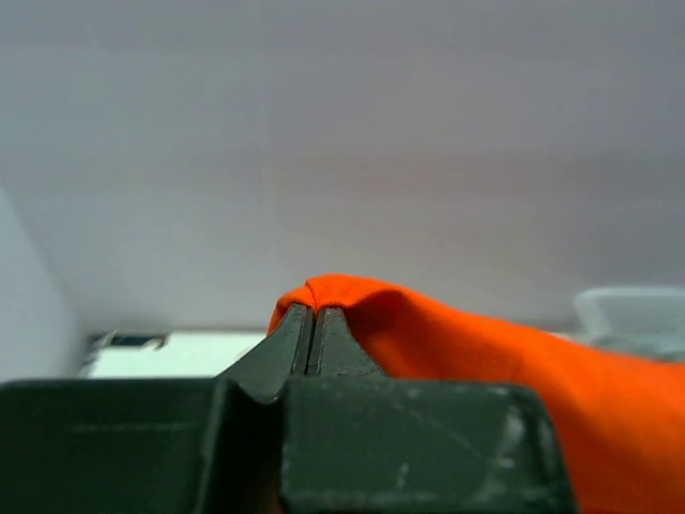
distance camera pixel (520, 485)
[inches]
1.2
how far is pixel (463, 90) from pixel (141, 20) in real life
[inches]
15.6
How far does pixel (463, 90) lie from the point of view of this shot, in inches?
21.3
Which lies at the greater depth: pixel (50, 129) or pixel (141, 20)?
pixel (50, 129)
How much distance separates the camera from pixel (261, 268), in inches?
28.6
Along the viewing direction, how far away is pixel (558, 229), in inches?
27.3
